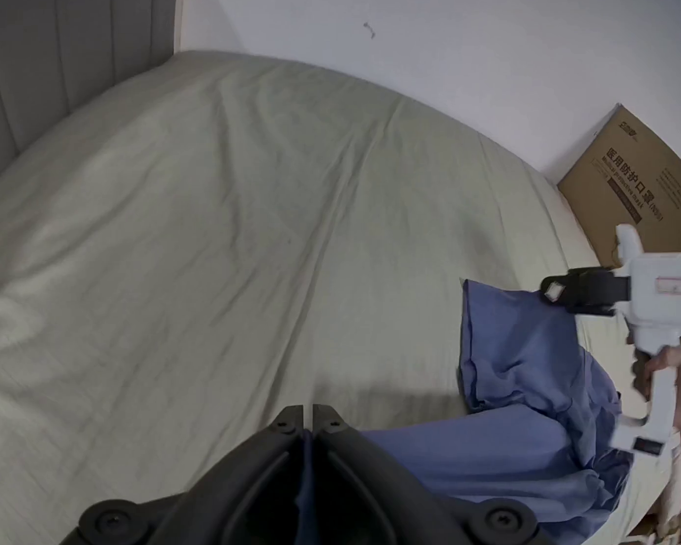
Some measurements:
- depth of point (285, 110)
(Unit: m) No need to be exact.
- 0.45m.
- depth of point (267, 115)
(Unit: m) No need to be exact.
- 0.42m.
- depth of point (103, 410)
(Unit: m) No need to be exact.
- 0.13m.
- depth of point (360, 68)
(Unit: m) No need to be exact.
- 0.73m.
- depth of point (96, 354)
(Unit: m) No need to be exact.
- 0.15m.
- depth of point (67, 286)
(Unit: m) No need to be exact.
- 0.17m.
